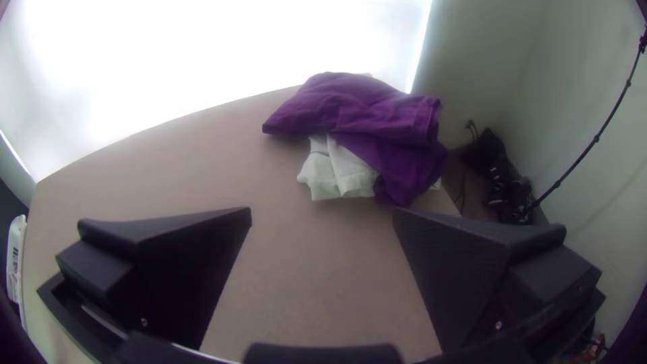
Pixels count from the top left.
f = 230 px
* **depth to the purple garment at (x=364, y=112):** 31.6 cm
* **depth to point (x=137, y=108):** 53.1 cm
* **depth to point (x=443, y=60):** 76.7 cm
* **depth to point (x=462, y=324):** 4.9 cm
* **depth to point (x=346, y=290):** 24.6 cm
* **depth to point (x=332, y=308):** 23.2 cm
* **measured distance the purple garment at (x=364, y=112) to point (x=233, y=321):** 33.1 cm
* **true distance point (x=137, y=108) to point (x=346, y=290):** 73.4 cm
